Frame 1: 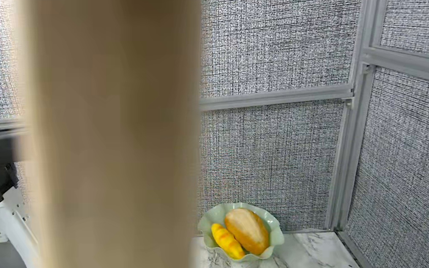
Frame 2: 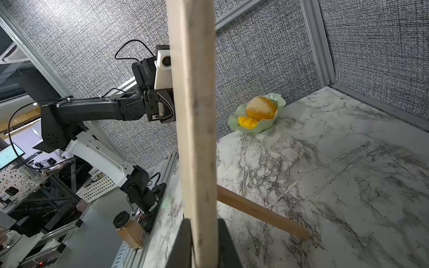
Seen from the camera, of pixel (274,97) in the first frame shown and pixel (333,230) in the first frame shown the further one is pixel (333,230) in the first frame shown.
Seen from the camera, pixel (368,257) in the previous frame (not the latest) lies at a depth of 0.863m.
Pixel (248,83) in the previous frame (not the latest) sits 0.795m from the camera.
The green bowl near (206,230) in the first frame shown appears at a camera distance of 0.875m.
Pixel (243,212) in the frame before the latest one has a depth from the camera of 0.861m.
